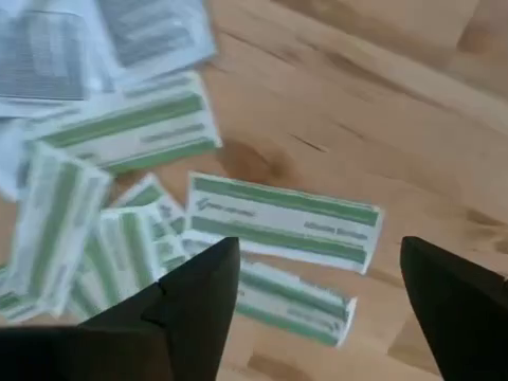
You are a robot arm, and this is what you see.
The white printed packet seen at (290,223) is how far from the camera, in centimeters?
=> Close to 16.0 cm.
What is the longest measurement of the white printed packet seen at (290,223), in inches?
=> It's about 3.5 in long.
